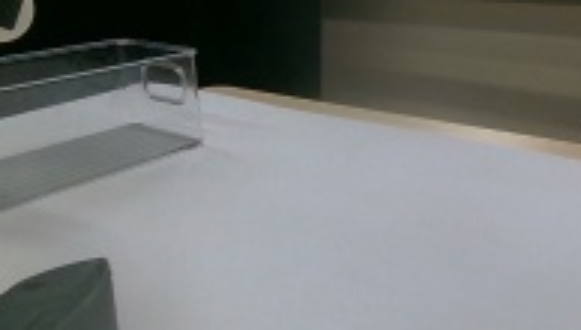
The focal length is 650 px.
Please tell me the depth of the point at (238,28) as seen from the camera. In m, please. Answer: Around 1.33 meters
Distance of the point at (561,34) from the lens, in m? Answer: Around 1.50 meters
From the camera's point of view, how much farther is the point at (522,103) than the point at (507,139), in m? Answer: Around 1.04 meters
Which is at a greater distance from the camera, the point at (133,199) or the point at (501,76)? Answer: The point at (501,76)
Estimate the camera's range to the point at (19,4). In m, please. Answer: Around 0.38 meters
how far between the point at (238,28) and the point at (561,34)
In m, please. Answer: Around 0.75 meters
